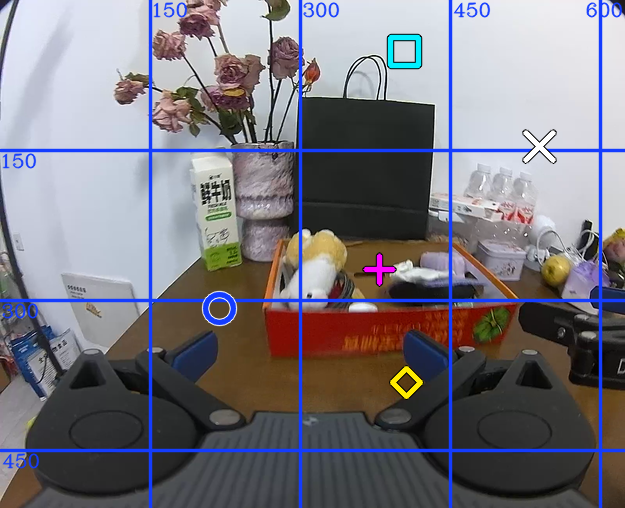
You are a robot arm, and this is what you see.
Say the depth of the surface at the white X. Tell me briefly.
Close to 514 mm.

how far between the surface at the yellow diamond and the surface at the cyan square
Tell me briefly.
Looks like 629 mm.

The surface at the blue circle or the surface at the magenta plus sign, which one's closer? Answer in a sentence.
Pretty sure it's the surface at the blue circle.

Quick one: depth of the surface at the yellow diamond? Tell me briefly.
About 293 mm.

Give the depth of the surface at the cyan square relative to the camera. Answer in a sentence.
I'd estimate 491 mm.

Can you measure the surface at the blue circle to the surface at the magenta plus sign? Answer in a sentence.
It's about 293 mm.

